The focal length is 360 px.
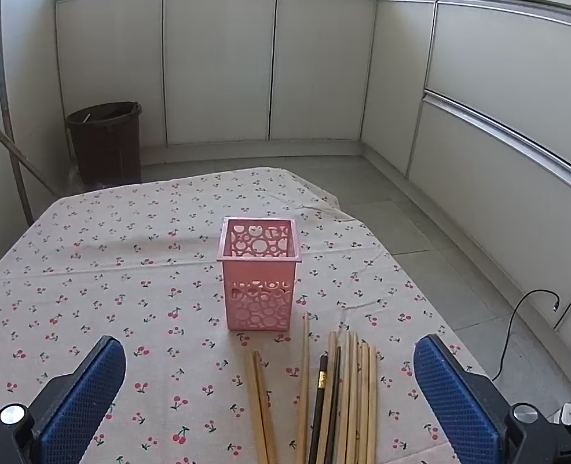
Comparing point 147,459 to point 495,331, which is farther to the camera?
point 495,331

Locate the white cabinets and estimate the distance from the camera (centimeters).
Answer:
[330,66], 129.1 centimeters

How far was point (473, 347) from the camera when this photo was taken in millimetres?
696

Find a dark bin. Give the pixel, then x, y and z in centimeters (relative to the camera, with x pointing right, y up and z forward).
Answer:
[105,141], at (-54.0, 27.7, 96.0)

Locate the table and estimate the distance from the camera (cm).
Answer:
(52, 303), 37.5 cm

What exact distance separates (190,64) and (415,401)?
123.7 cm

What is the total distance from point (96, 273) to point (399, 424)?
0.410m

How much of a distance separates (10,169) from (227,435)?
0.844 metres

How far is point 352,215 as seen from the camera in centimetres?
114.0

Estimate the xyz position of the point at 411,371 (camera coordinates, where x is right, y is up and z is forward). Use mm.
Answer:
(135, -147, 344)

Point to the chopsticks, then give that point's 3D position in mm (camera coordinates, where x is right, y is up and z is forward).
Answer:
[330, 442], at (41, -183, 271)

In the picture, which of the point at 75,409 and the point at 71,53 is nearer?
the point at 75,409

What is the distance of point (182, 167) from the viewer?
1342 millimetres

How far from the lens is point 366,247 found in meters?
0.529

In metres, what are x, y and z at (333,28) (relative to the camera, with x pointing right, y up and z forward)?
(0.191, 0.779, 1.205)

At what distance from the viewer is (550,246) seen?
2.083 feet

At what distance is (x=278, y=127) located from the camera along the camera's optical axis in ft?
4.563

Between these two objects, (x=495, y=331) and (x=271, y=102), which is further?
(x=271, y=102)

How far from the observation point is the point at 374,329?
1.287ft

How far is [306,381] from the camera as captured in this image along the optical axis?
1.070 feet

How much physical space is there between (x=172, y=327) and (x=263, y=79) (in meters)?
1.119

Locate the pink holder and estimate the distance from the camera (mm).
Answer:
[259,281], 340 mm
